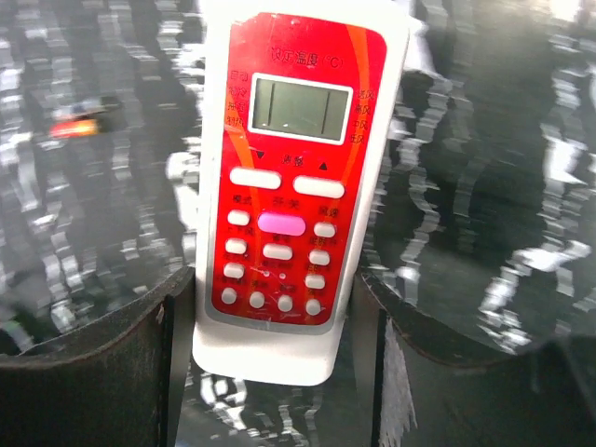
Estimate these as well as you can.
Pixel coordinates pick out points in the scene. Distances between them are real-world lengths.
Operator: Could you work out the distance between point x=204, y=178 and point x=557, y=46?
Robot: roughly 0.126 meters
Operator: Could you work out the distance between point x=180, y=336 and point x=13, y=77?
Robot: roughly 0.311 meters
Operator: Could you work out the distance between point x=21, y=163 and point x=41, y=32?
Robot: roughly 0.128 meters
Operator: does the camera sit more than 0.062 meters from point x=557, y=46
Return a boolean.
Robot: true
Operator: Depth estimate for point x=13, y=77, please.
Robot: roughly 0.312 meters
